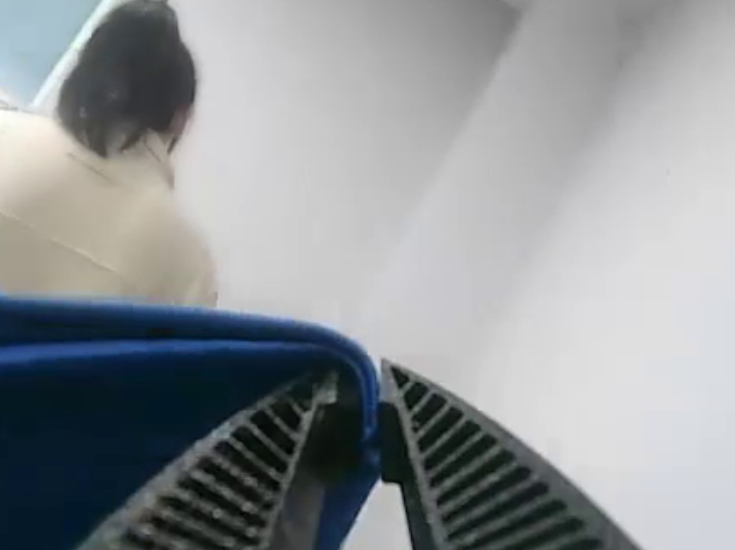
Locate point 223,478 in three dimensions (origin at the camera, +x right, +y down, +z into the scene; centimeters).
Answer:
(-1.8, 2.6, 10.2)

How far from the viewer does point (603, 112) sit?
143.8cm

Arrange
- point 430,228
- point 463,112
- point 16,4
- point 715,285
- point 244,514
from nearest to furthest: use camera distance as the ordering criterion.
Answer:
point 244,514 → point 715,285 → point 430,228 → point 463,112 → point 16,4

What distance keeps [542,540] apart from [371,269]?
1.463 metres

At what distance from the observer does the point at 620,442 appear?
889mm

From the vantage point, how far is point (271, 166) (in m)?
1.574

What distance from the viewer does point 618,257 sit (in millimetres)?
1103

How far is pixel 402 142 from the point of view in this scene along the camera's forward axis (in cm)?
160.9

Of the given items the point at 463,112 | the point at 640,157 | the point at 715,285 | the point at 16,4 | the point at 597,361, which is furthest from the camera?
the point at 16,4

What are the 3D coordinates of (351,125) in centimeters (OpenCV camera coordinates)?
(-3.4, -31.0, 160.6)

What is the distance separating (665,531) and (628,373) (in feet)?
0.739

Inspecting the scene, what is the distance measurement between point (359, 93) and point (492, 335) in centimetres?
58.6

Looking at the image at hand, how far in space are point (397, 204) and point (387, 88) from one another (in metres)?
0.253

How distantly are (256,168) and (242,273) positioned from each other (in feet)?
0.704

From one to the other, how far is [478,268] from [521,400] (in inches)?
12.93

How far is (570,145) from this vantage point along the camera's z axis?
147.7 centimetres

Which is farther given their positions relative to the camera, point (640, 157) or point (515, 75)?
point (515, 75)

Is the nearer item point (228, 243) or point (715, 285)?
point (715, 285)

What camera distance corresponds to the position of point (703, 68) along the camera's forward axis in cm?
115.2

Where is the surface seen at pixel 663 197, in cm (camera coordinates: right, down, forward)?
(41.2, -10.8, 106.9)

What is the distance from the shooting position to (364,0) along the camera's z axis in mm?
1659

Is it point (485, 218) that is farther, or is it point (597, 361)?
point (485, 218)

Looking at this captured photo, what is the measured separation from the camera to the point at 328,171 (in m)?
1.582
